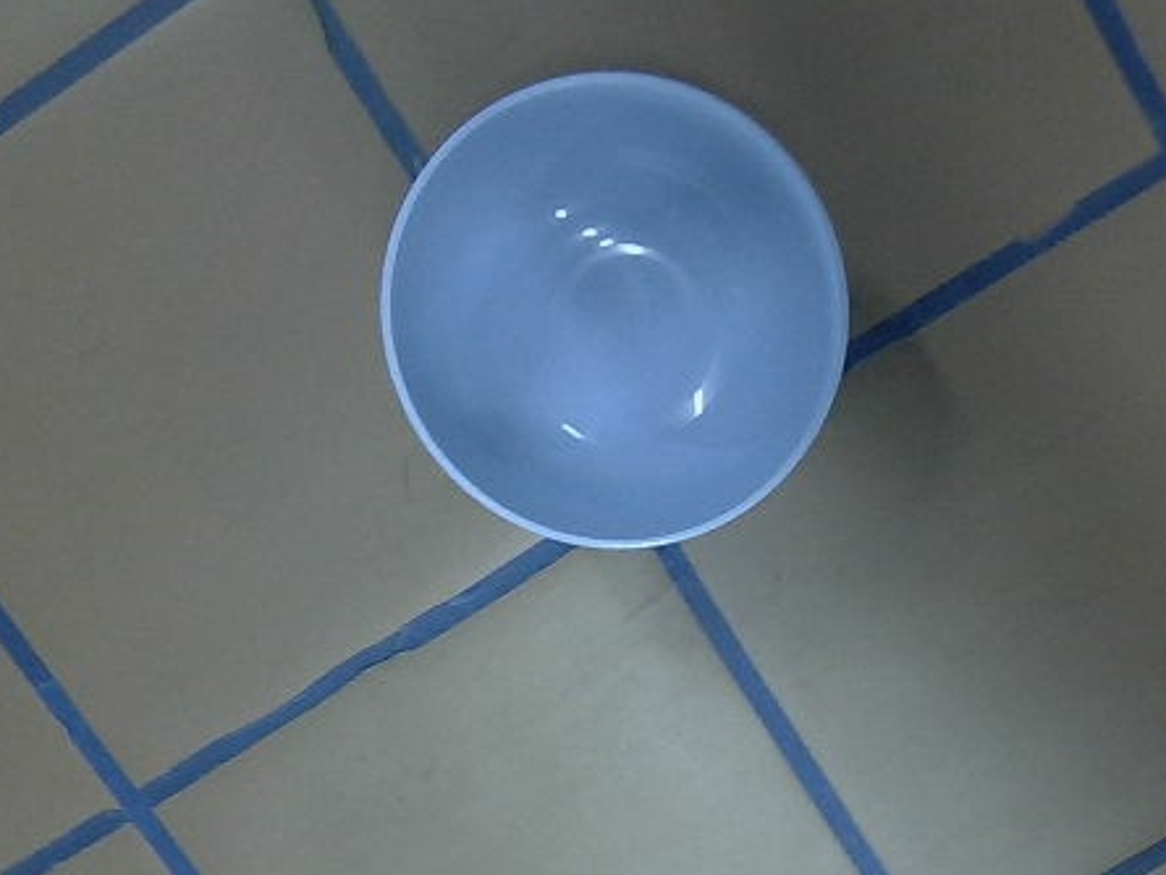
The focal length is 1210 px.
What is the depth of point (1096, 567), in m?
0.474
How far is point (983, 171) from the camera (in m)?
0.446
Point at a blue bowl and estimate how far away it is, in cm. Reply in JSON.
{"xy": [614, 305], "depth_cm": 44.8}
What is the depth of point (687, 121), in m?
0.391
